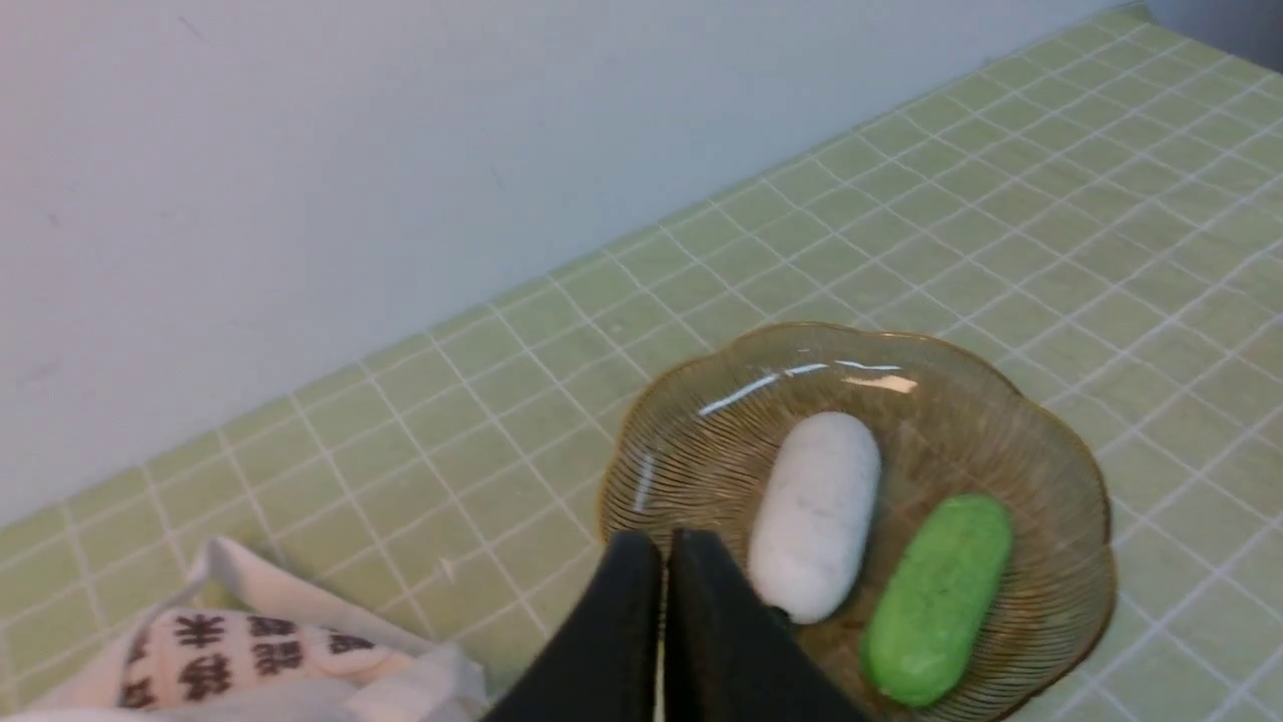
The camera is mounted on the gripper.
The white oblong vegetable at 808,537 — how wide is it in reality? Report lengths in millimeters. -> 52 mm
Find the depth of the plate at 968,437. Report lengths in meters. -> 0.478 m
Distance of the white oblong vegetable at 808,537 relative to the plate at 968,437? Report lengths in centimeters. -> 12.0 cm
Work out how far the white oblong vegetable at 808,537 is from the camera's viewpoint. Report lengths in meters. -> 0.418 m
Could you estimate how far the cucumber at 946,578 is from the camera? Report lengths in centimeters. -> 40.4 cm
